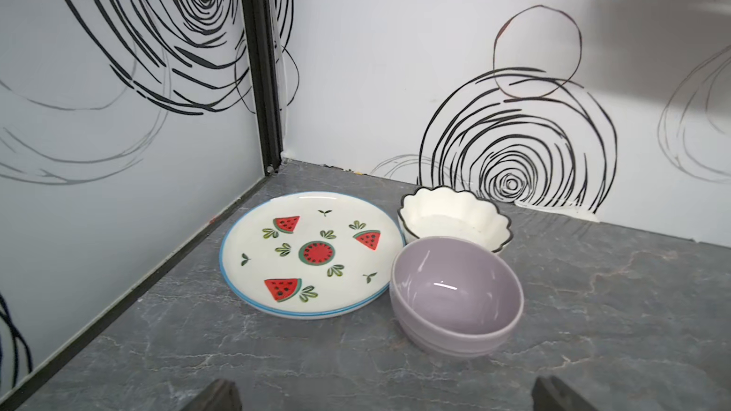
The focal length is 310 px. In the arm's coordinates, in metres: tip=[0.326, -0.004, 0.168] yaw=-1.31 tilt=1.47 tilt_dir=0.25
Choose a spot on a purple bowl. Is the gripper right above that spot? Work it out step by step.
Purple bowl: at (455, 299)
Spot straight below the gripper: below the picture
Gap right in the picture ≈ 0.088 m
Gap up in the picture ≈ 0.165 m
Picture right, in the arm's axes = (cos(yaw), sin(yaw)) = (cos(-1.31), sin(-1.31)) = (0.258, -0.966)
Picture up, in the arm's axes = (-sin(yaw), cos(yaw)) = (0.966, 0.258)
Move = gap right · picture right + gap up · picture up = 0.088 · (0.258, -0.966) + 0.165 · (0.966, 0.258) = (0.182, -0.042) m
Goal = tip + move = (0.326, -0.004) + (0.182, -0.042) = (0.508, -0.046) m
Length of the move = √(0.182² + (-0.042)²) = 0.187 m
Lined up (within 0.02 m)? 0.187 ≥ 0.02, so no
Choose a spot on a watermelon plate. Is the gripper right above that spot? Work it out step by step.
Watermelon plate: at (312, 254)
Spot straight below the gripper: below the picture
Gap right in the picture ≈ -0.064 m
Gap up in the picture ≈ 0.229 m
Picture right, in the arm's axes = (cos(yaw), sin(yaw)) = (cos(-1.31), sin(-1.31)) = (0.258, -0.966)
Picture up, in the arm's axes = (-sin(yaw), cos(yaw)) = (0.966, 0.258)
Move = gap right · picture right + gap up · picture up = -0.064 · (0.258, -0.966) + 0.229 · (0.966, 0.258) = (0.205, 0.121) m
Goal = tip + move = (0.326, -0.004) + (0.205, 0.121) = (0.531, 0.117) m
Length of the move = √(0.205² + 0.121²) = 0.238 m
Lined up (within 0.02 m)? 0.238 ≥ 0.02, so no
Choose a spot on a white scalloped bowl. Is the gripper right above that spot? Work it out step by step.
White scalloped bowl: at (453, 218)
Spot straight below the gripper: below the picture
Gap right in the picture ≈ 0.117 m
Gap up in the picture ≈ 0.321 m
Picture right, in the arm's axes = (cos(yaw), sin(yaw)) = (cos(-1.31), sin(-1.31)) = (0.258, -0.966)
Picture up, in the arm's axes = (-sin(yaw), cos(yaw)) = (0.966, 0.258)
Move = gap right · picture right + gap up · picture up = 0.117 · (0.258, -0.966) + 0.321 · (0.966, 0.258) = (0.340, -0.030) m
Goal = tip + move = (0.326, -0.004) + (0.340, -0.030) = (0.666, -0.034) m
Length of the move = √(0.340² + (-0.030)²) = 0.341 m
Lined up (within 0.02 m)? 0.341 ≥ 0.02, so no
